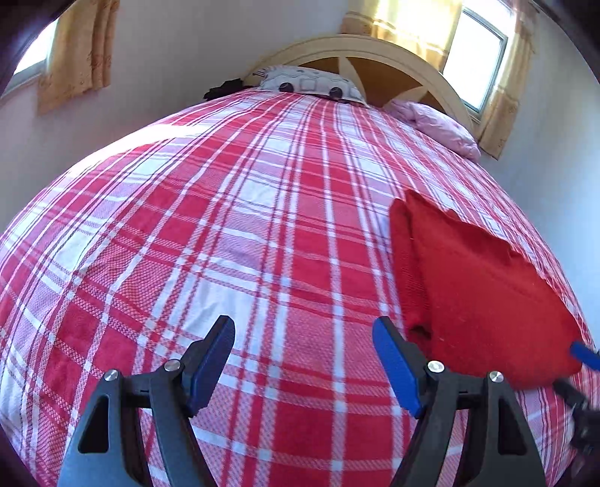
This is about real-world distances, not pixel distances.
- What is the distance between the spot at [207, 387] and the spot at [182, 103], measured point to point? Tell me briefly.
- Around 203.6cm.
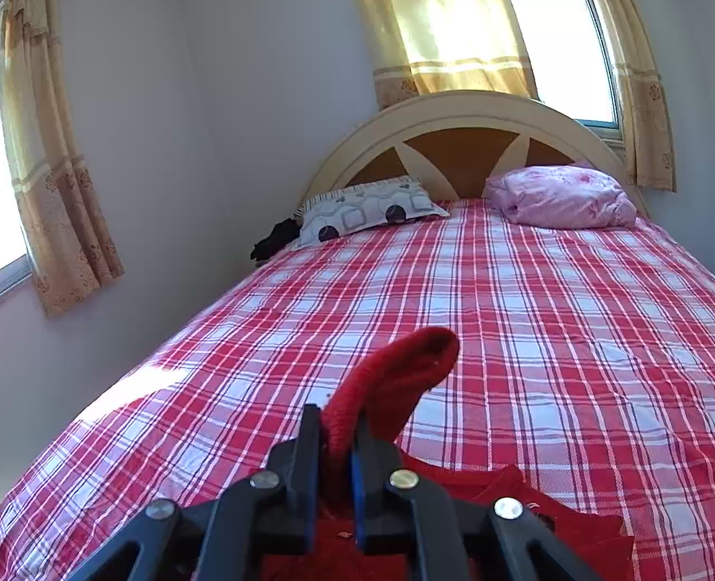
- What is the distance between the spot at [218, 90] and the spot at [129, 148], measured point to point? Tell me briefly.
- Around 70.4cm.
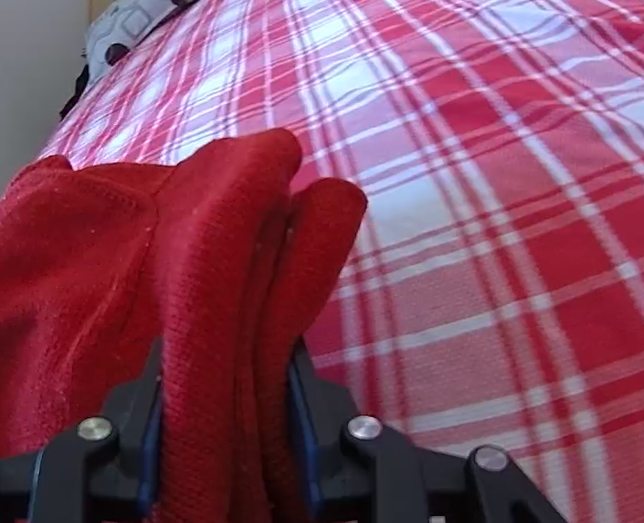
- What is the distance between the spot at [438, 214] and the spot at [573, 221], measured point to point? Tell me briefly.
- Around 7.2cm.
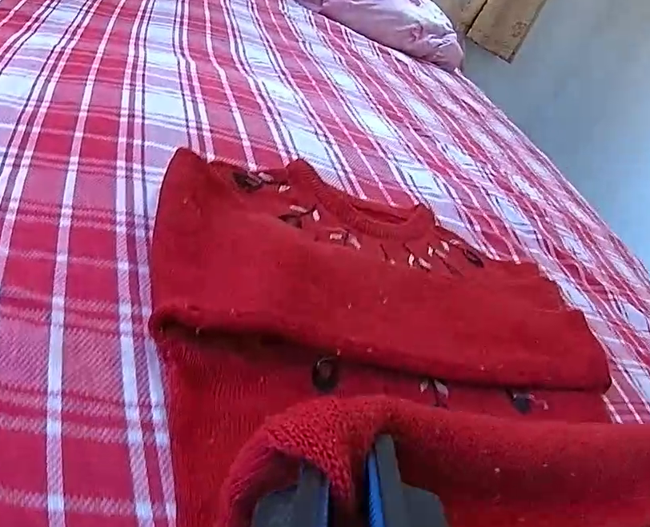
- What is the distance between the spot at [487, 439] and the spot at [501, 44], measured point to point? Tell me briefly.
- Around 212.8cm.
